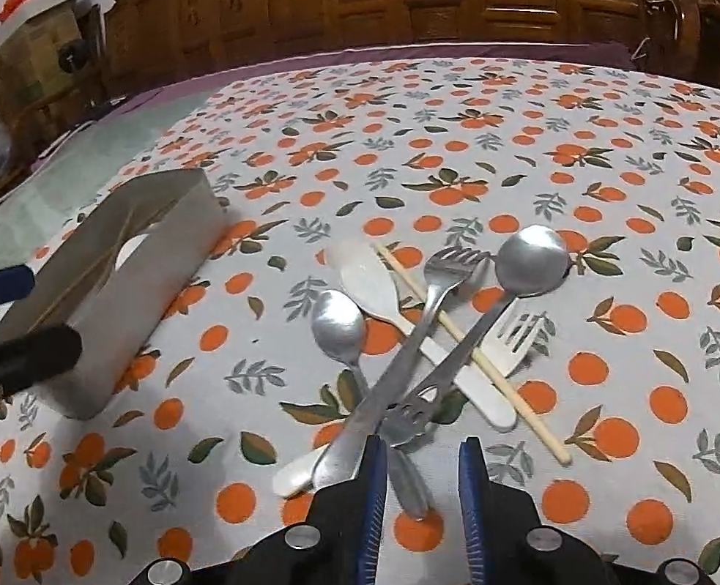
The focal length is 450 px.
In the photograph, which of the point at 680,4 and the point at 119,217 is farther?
the point at 680,4

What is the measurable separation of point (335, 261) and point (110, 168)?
54.6 centimetres

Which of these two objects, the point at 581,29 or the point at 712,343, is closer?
the point at 712,343

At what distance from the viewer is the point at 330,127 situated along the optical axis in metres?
0.479

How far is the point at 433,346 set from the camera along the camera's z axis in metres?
0.226

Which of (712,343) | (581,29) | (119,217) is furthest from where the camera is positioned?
(581,29)

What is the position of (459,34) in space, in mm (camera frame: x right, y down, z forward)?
(253, -740, 1111)

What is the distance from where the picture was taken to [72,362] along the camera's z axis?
0.141 m

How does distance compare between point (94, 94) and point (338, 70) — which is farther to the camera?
point (94, 94)

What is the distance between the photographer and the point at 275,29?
1329mm

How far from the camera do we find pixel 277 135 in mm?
492

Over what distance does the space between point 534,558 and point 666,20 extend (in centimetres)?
93.4

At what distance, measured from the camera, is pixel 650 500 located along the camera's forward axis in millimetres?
145

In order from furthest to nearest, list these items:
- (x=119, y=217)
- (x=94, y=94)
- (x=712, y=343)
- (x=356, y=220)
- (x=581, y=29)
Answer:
(x=94, y=94) > (x=581, y=29) > (x=119, y=217) > (x=356, y=220) > (x=712, y=343)

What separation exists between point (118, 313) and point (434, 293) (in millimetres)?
200

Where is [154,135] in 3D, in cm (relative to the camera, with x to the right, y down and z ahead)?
(-34.9, -26.7, 67.0)

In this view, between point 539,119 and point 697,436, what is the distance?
1.151ft

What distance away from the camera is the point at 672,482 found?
0.147 meters

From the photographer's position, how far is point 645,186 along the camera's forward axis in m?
0.300

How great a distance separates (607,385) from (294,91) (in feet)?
1.975

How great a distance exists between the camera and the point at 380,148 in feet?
1.359

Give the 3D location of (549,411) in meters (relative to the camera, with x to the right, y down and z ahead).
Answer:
(0.087, 0.054, 0.189)

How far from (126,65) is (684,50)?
6.706 feet
